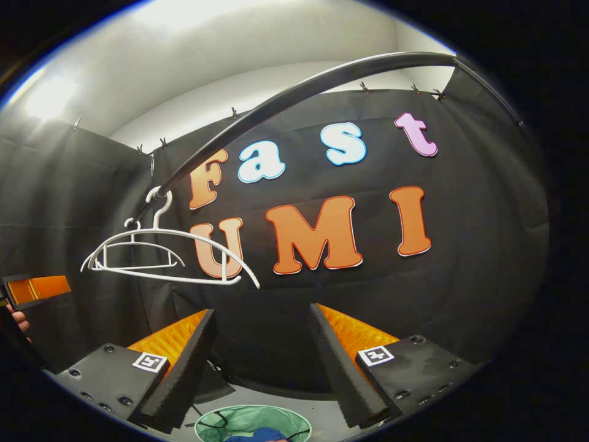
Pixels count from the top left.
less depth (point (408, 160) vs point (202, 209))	Point (408, 160)
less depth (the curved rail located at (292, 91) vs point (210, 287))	The curved rail located at (292, 91)
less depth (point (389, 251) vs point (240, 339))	Point (389, 251)
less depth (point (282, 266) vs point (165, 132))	Point (282, 266)
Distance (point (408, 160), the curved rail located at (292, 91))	820 millimetres
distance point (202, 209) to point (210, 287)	482 millimetres
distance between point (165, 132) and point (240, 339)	2148 millimetres
